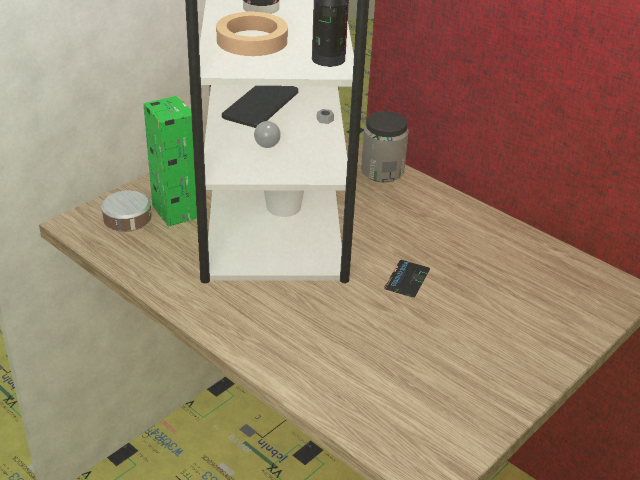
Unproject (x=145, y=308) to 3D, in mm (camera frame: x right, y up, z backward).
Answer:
(-277, -109, -1448)

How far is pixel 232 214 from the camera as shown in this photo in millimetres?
1622

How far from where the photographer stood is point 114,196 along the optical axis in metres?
1.611

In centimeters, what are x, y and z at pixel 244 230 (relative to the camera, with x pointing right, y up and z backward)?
(-13.1, 1.6, -158.5)

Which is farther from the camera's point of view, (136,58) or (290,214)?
(136,58)

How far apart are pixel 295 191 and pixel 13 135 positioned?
1.854 feet

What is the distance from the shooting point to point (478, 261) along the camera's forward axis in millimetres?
1555

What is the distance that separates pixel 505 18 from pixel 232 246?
0.752m

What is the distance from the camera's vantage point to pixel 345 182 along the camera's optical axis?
54.91 inches

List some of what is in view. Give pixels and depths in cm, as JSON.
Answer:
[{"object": "jar", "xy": [384, 146], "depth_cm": 168.9}, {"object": "phone", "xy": [259, 104], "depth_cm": 156.7}]

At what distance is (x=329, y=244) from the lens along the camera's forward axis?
1.561 metres

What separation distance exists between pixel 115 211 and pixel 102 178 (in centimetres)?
39.0

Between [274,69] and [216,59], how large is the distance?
89mm

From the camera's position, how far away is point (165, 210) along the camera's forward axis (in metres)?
1.588

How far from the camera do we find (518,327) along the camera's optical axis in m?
1.423

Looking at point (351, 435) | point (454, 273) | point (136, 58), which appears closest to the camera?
point (351, 435)

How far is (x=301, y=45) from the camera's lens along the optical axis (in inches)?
53.90
